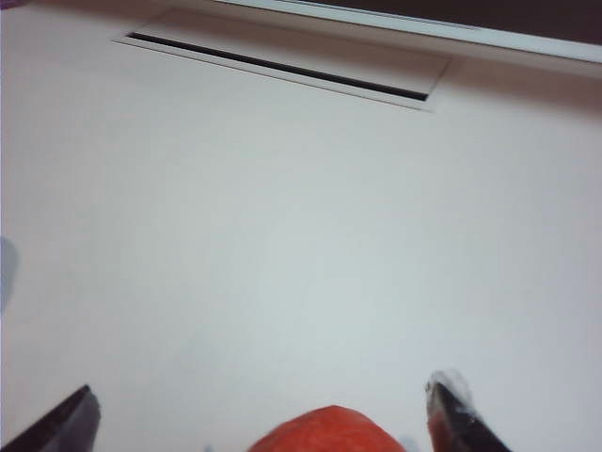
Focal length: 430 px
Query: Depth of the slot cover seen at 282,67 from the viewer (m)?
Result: 0.480 m
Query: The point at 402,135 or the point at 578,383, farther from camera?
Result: the point at 402,135
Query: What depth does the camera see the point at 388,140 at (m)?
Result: 0.369 m
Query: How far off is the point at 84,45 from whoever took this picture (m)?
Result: 0.548 m
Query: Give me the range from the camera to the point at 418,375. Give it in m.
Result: 0.218 m
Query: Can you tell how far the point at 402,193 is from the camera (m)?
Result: 0.320 m
